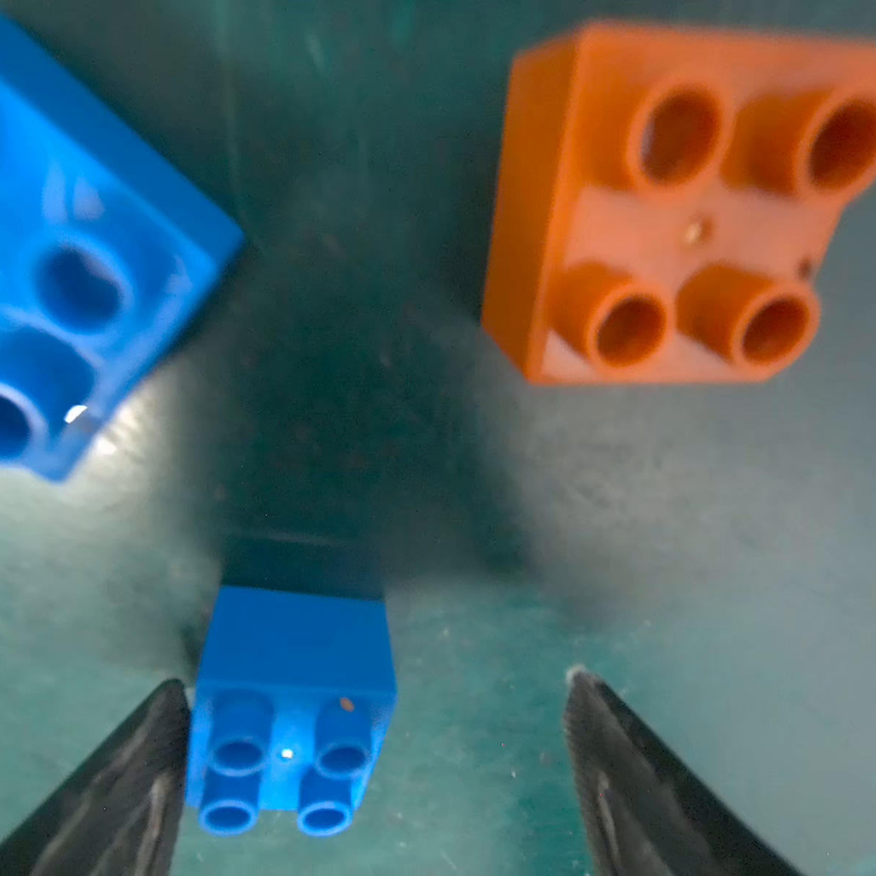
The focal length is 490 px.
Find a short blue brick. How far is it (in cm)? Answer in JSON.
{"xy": [290, 712], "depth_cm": 7.9}
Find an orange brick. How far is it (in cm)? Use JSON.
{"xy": [681, 205], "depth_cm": 5.1}
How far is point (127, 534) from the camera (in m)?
0.085
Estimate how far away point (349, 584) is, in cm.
9.5
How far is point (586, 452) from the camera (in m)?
0.087
